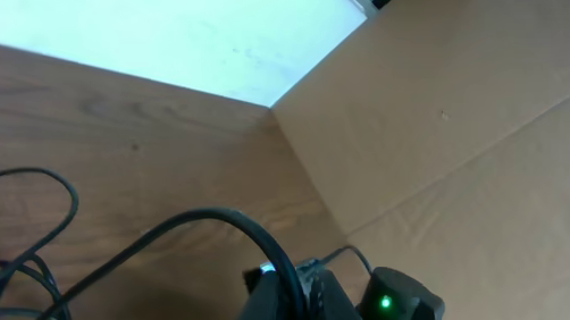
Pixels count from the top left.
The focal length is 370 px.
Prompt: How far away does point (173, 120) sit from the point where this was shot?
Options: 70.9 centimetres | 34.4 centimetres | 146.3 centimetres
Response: 70.9 centimetres

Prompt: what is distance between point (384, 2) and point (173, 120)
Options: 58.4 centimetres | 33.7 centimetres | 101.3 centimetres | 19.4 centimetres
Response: 58.4 centimetres

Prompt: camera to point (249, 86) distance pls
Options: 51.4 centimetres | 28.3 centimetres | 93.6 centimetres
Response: 93.6 centimetres

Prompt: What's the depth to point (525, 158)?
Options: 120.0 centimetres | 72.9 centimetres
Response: 72.9 centimetres

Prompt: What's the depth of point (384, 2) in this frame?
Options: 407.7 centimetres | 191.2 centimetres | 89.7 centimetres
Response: 89.7 centimetres

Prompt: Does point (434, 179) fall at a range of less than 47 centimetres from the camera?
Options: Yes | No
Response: No

